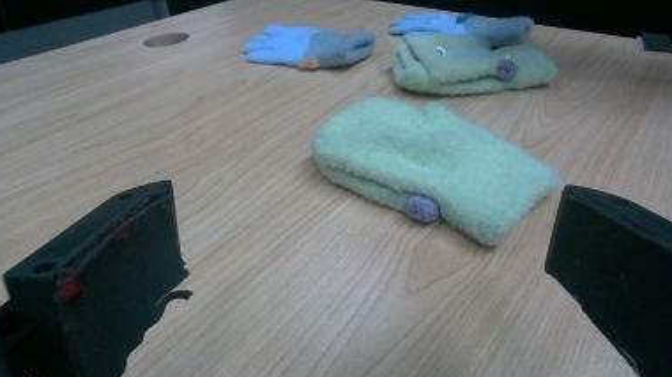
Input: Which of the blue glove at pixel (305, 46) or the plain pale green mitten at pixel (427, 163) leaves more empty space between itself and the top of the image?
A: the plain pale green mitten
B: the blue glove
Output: A
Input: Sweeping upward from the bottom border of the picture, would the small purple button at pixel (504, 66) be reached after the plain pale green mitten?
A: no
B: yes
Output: B
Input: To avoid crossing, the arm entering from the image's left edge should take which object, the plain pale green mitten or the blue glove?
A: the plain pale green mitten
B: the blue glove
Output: B
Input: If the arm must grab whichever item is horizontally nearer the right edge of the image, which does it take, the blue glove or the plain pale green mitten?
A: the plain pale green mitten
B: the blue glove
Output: A
